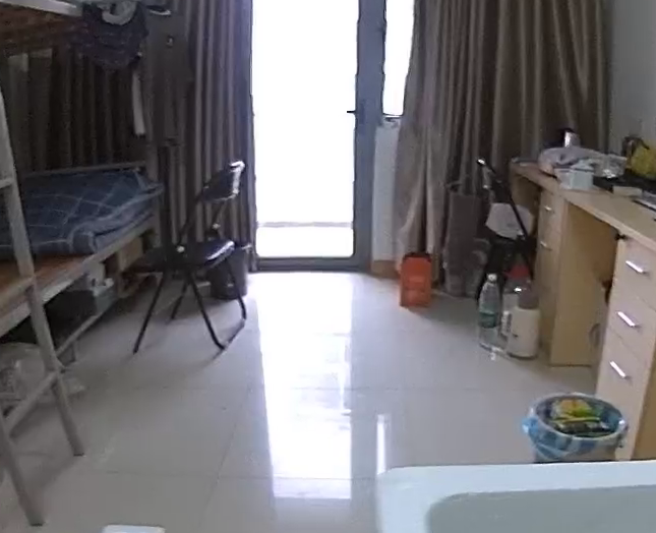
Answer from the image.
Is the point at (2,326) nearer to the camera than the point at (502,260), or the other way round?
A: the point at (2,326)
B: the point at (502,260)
A
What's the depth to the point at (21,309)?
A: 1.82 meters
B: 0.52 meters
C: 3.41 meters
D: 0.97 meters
A
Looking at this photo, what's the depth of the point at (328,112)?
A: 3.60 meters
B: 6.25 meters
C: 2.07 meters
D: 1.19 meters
A
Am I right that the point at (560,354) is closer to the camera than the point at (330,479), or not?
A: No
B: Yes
A
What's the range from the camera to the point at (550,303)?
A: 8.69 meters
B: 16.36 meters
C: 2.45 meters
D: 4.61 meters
C
